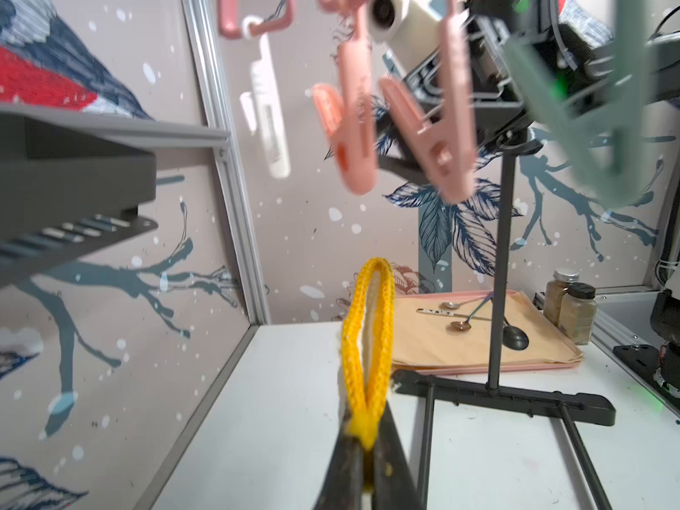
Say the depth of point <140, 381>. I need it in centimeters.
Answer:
45.0
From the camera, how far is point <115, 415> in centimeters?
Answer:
40.5
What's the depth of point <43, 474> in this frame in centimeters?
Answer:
32.3
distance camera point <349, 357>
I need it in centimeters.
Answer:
8.9
